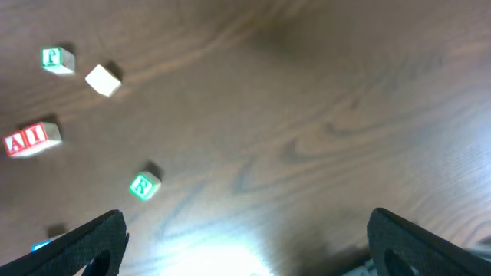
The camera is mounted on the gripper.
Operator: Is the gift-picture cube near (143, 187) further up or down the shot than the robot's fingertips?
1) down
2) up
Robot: 2)
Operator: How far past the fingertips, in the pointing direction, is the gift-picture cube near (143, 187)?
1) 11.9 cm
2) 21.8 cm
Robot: 2)
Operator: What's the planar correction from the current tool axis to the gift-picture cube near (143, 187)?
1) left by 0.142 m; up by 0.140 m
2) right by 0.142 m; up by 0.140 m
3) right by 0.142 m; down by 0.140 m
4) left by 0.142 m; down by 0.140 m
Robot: 4)
